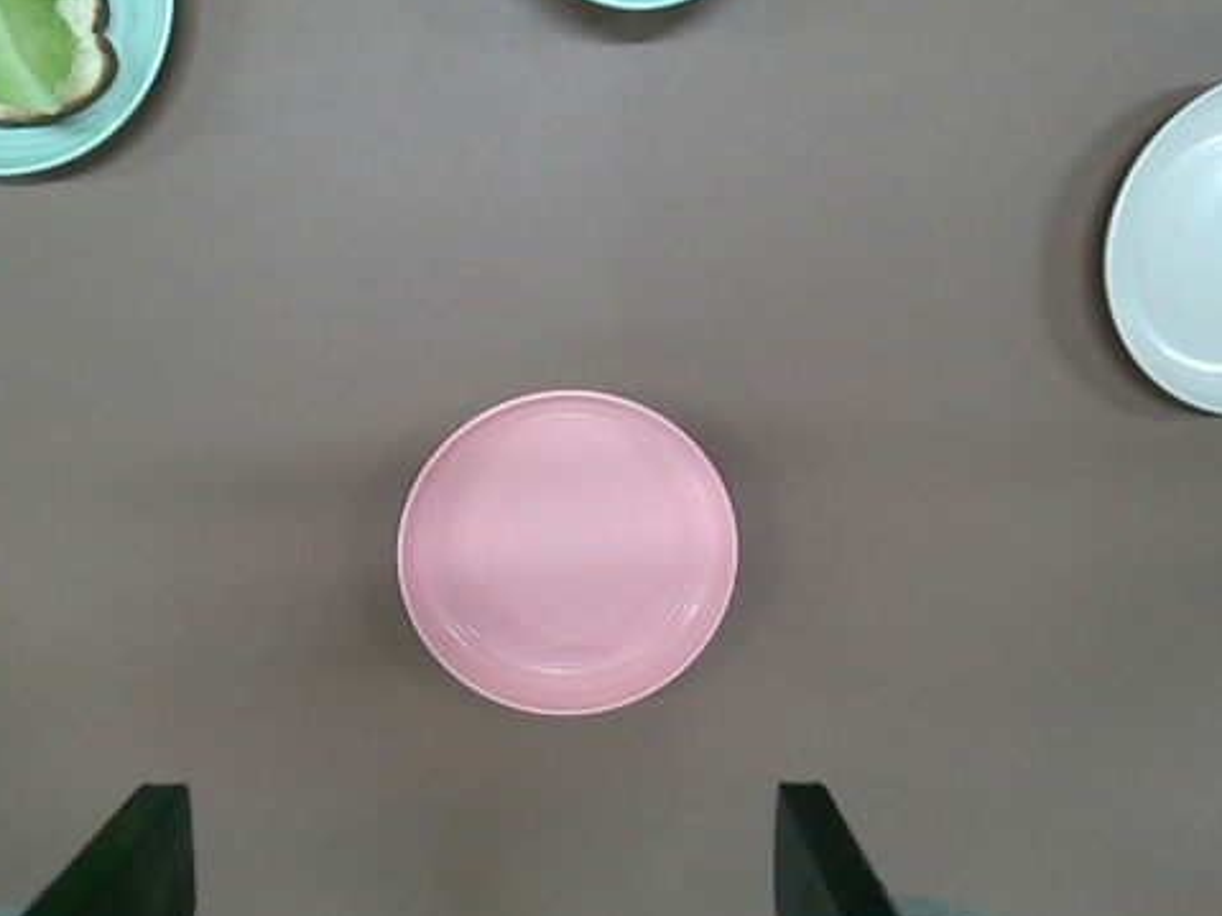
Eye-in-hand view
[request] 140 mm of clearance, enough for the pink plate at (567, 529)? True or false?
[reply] False
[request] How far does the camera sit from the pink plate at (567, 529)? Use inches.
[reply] Maybe 23.4 in.
